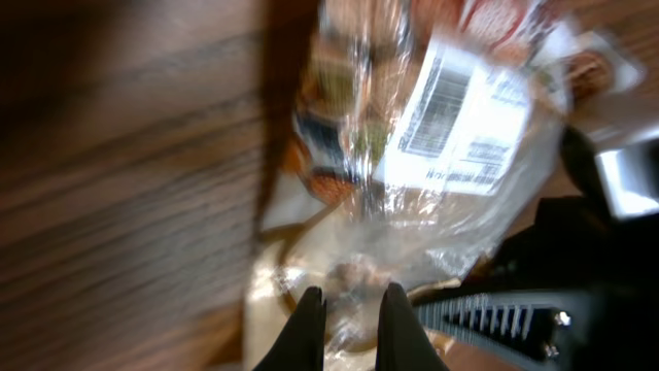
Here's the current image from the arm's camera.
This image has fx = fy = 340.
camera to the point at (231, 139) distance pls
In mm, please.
The depth of the point at (231, 139) is 100 millimeters.
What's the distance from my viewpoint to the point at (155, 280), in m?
From where the picture was taken, the point at (155, 280) is about 0.11 meters away.
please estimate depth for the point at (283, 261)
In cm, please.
The point at (283, 261) appears at a camera distance of 13 centimeters.
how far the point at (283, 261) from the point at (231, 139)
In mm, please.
A straight line from the point at (283, 261) to the point at (231, 139) would be 51 millimeters long.
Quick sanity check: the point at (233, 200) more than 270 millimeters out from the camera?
no
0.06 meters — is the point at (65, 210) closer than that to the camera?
no
